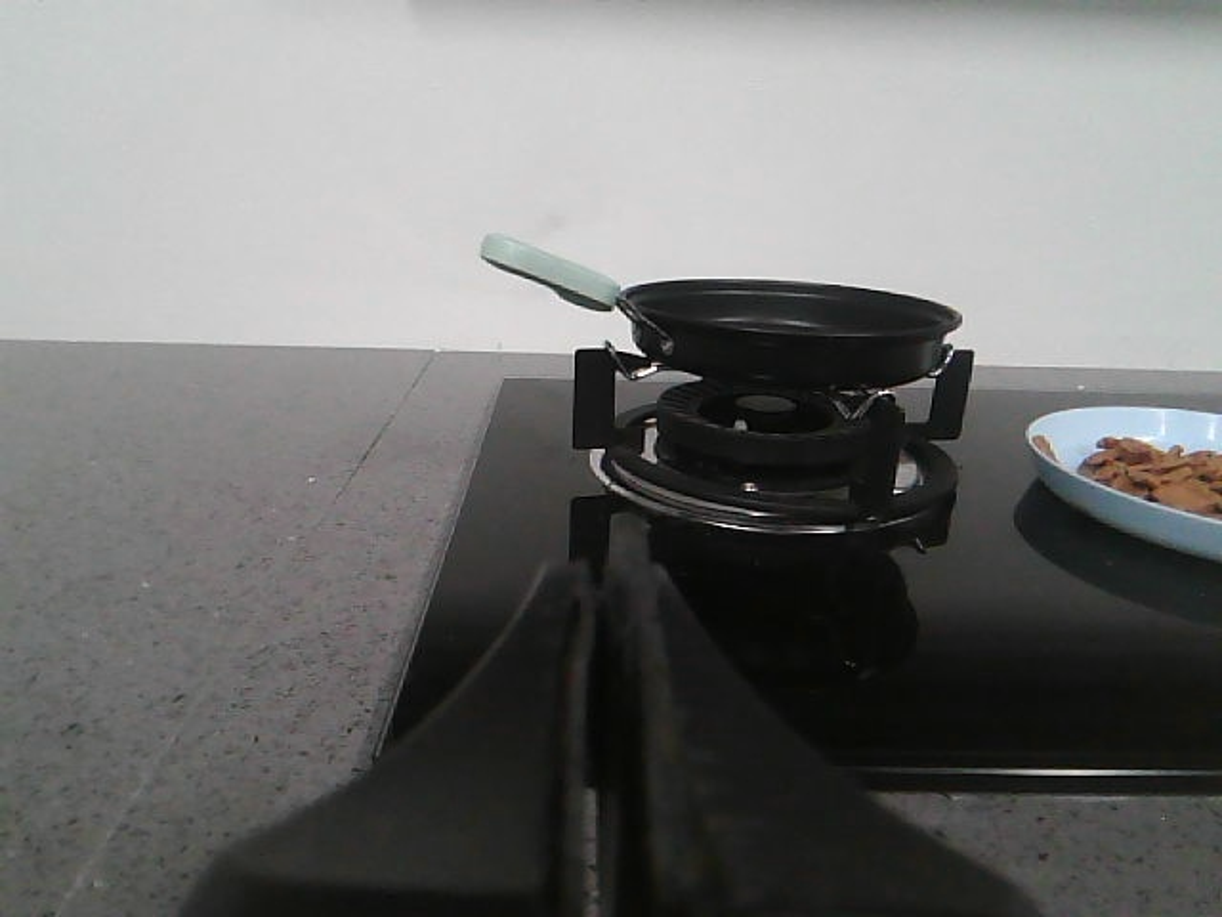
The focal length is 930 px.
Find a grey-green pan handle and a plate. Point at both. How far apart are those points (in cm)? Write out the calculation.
Grey-green pan handle: pixel (592, 291), depth ≈ 39.8 cm
Plate: pixel (1079, 428), depth ≈ 51.2 cm
Gap in the image plane ≈ 26.9 cm
Depth gap = 51.2 - 39.8 = 11.4 cm
Total distance = √(gap in the image plane² + depth gap²) = √(26.9² + 11.4²) = 29.2 cm
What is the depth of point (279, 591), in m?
0.357
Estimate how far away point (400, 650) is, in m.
0.319
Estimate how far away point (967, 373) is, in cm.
50.9
